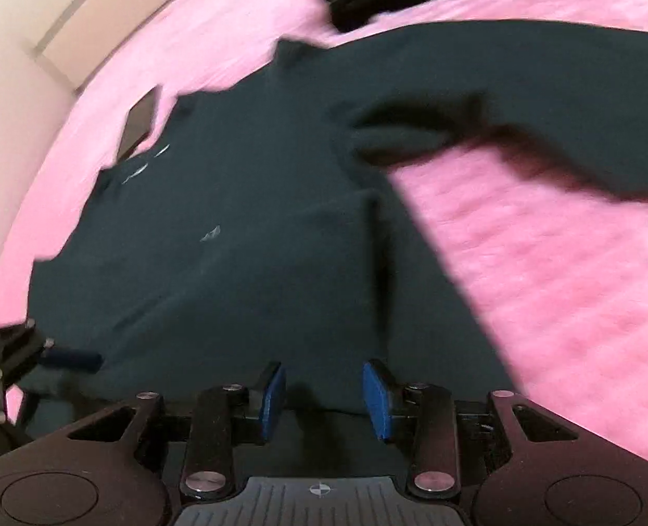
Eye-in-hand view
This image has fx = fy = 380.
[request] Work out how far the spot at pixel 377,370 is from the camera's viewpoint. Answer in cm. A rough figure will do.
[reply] Roughly 11 cm.
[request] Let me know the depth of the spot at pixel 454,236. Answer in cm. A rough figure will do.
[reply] About 16 cm.
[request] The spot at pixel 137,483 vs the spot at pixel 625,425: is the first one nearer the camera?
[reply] yep
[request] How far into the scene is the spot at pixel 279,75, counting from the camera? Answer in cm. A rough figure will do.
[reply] About 28 cm.
